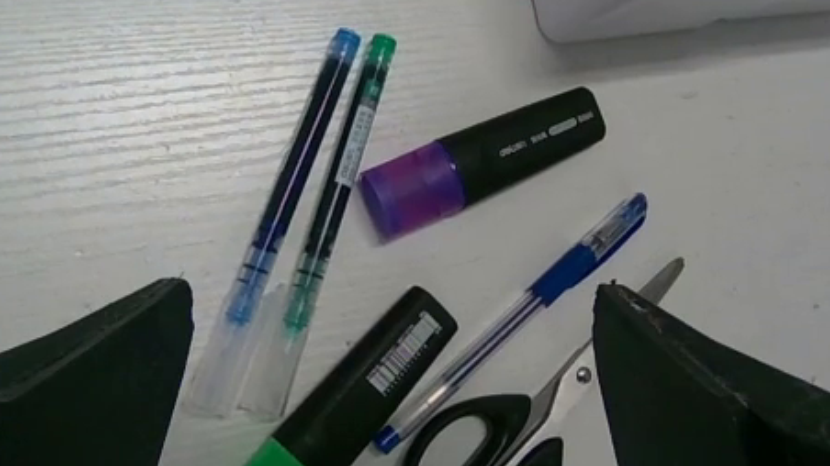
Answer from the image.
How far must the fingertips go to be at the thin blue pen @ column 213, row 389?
4.6in
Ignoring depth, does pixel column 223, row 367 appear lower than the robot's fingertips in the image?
yes
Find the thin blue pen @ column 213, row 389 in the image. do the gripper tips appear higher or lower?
higher
